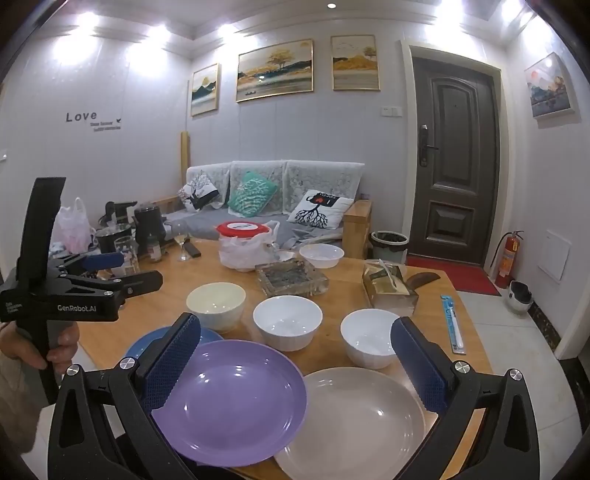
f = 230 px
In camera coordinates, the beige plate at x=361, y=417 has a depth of 24 centimetres.
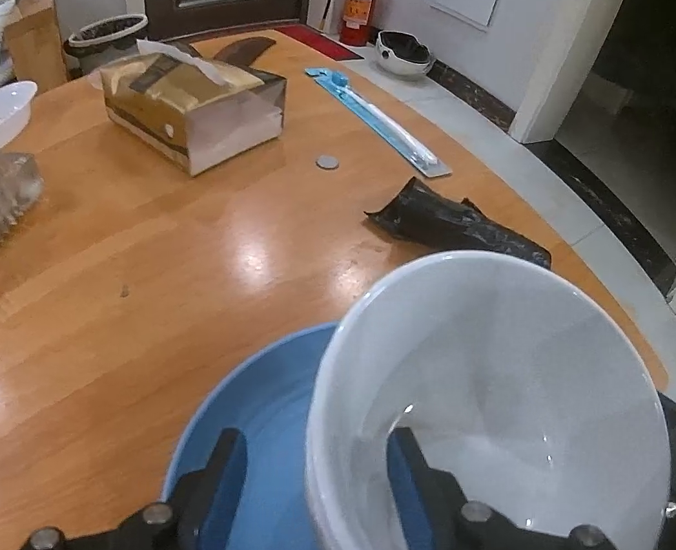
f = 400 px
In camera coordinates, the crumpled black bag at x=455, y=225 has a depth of 26 centimetres.
